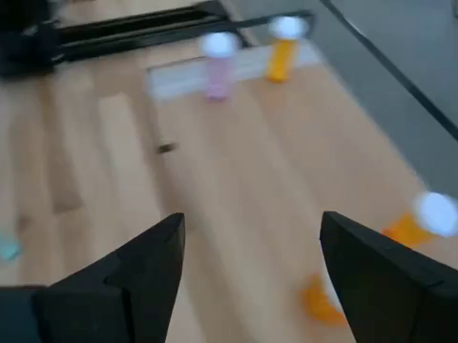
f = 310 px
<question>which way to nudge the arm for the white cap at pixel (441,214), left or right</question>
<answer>Right.</answer>
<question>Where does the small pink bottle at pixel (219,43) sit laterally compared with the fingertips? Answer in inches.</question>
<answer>0.6 inches left.</answer>
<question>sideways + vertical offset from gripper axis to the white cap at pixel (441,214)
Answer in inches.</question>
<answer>4.8 inches right / 1.4 inches down.</answer>
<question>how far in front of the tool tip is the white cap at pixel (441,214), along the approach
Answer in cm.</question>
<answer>7.4 centimetres.</answer>
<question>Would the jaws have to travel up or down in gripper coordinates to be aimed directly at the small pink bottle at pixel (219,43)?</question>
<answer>Up.</answer>
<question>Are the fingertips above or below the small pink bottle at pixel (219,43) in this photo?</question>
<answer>Below.</answer>
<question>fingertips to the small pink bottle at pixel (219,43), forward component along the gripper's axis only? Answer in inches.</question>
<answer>7.5 inches.</answer>
